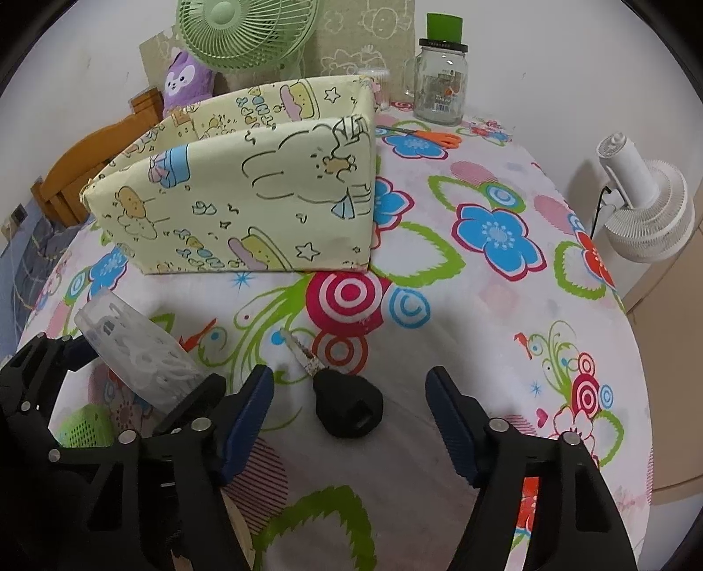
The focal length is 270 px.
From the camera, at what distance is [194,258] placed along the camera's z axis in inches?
6.28

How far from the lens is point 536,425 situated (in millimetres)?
108

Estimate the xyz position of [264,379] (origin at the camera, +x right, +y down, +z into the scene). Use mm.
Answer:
(-34, 32, 102)

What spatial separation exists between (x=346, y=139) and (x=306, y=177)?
0.086 feet

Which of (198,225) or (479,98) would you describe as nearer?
(198,225)

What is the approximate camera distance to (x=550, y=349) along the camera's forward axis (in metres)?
0.130

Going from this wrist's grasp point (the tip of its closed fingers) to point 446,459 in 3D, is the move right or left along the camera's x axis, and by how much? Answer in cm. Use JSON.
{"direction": "right", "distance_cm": 4.5}

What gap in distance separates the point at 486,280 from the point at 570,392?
0.304 feet

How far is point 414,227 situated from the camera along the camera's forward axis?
0.632 feet

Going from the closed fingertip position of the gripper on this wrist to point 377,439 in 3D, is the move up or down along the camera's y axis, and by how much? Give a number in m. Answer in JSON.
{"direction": "down", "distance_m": 0.029}

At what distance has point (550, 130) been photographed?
38.6 centimetres

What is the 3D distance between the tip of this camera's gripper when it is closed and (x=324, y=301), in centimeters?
5.0

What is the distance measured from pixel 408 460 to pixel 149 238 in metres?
0.199

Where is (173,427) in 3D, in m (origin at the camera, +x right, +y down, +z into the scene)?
(-0.073, 0.052, 0.085)

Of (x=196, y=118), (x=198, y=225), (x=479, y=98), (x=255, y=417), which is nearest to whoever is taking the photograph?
(x=255, y=417)

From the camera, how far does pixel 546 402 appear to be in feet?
0.371

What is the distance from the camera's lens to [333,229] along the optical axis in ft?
0.446

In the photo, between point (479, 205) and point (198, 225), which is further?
point (479, 205)

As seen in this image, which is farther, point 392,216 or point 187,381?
point 392,216

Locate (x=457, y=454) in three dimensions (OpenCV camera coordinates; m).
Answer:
(0.035, 0.050, 0.073)

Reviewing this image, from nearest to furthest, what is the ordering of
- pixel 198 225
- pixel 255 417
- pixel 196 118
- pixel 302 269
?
1. pixel 255 417
2. pixel 198 225
3. pixel 302 269
4. pixel 196 118

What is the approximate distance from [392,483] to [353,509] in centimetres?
2.2

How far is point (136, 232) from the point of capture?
133mm

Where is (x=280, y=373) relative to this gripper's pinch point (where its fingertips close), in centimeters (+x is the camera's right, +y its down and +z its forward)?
(-3.8, 0.2, 0.7)

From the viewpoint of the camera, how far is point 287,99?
7.49 inches

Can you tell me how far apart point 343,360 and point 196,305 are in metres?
0.109

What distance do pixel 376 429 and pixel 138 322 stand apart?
0.407ft
